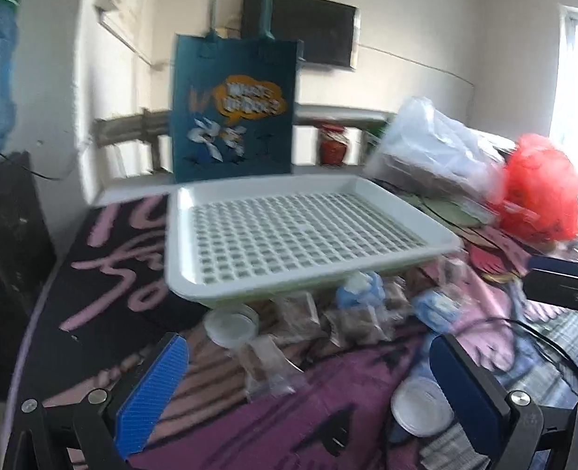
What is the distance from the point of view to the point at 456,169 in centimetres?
51.0

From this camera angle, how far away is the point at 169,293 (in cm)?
24.5

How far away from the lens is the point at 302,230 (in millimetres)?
346

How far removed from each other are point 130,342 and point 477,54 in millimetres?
3028

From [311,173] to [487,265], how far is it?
415 mm

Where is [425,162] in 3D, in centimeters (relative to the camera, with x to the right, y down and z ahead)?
(28.4, -15.7, 54.2)

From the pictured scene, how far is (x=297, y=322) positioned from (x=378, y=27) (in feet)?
6.83

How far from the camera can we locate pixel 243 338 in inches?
8.04

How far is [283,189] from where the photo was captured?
1.463ft

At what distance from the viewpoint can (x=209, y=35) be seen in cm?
43.2

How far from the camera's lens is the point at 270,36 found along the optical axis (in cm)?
46.8

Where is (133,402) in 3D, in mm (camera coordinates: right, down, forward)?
(-45, 46, 62)

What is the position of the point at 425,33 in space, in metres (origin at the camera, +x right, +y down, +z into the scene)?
(1.009, -1.581, 1.634)

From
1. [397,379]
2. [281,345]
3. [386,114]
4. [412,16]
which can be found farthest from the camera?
[412,16]

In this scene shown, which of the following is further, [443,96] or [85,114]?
[443,96]

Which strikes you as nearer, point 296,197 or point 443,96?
point 296,197

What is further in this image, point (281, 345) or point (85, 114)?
point (85, 114)

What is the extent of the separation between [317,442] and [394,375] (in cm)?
7.7

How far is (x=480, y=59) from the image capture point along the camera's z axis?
1.83 metres

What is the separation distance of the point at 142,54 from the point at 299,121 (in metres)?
0.93

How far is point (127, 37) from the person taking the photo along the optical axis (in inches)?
24.99

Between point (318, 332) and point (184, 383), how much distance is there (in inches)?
4.32

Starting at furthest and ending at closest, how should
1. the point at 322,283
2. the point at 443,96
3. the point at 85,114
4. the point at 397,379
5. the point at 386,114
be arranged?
the point at 443,96
the point at 386,114
the point at 85,114
the point at 322,283
the point at 397,379
